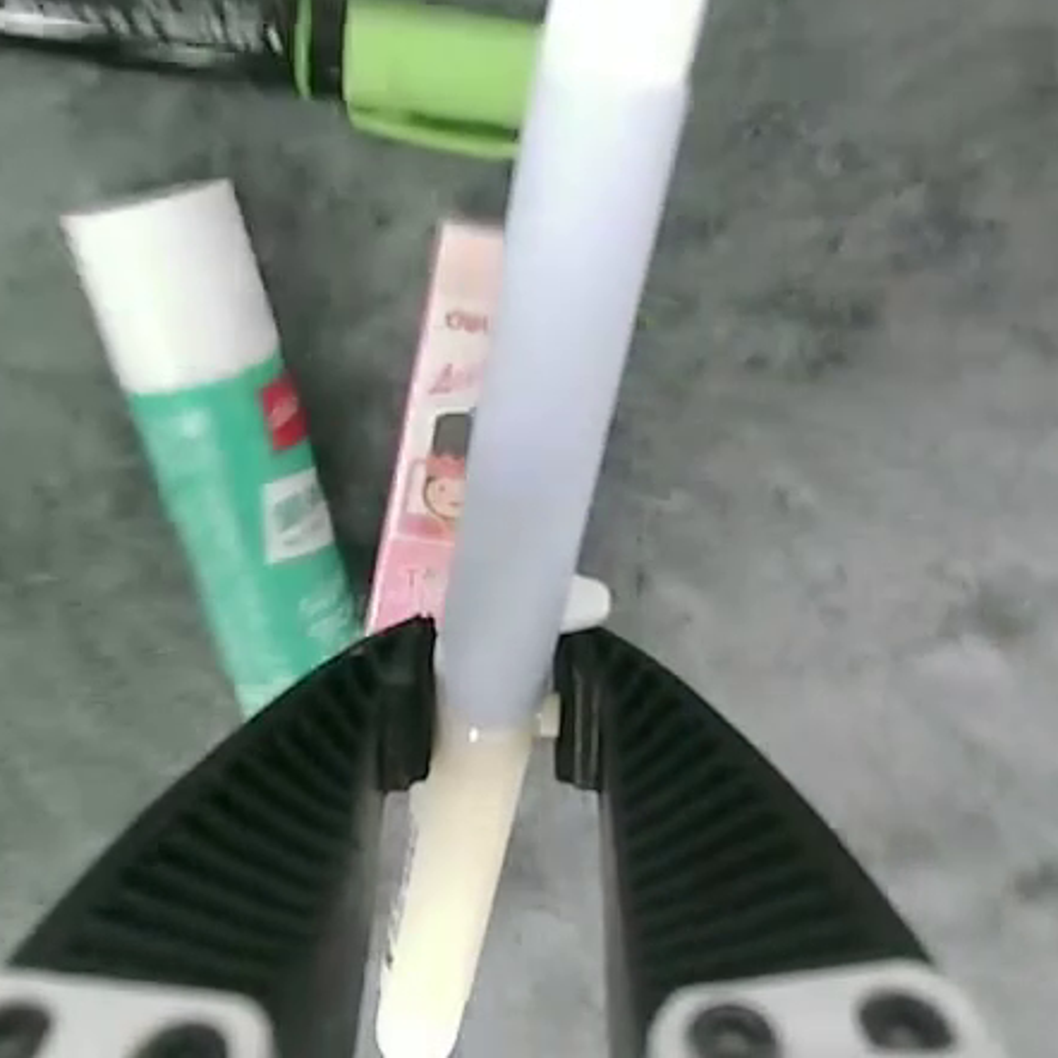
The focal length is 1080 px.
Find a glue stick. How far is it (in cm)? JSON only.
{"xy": [233, 484], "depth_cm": 13.6}
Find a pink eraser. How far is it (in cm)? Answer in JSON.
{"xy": [455, 388], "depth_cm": 13.7}
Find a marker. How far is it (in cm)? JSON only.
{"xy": [417, 70], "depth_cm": 12.9}
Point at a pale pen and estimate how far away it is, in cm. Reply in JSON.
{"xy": [566, 319], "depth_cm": 10.1}
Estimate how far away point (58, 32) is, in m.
0.124
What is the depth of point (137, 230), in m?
0.125
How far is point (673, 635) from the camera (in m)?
0.173
